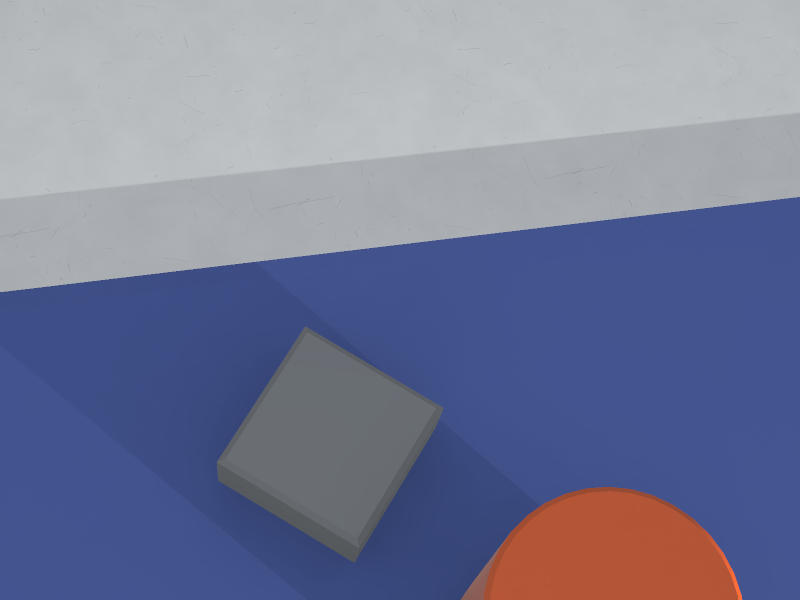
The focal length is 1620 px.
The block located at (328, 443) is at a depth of 33.4 centimeters.
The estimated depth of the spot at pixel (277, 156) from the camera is 203.9 centimeters.
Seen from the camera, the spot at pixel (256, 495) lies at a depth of 33.9 centimeters.
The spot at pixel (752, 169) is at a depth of 209.1 centimeters.
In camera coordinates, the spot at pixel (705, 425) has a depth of 36.2 centimeters.
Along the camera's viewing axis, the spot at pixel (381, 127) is 206.5 centimeters out.
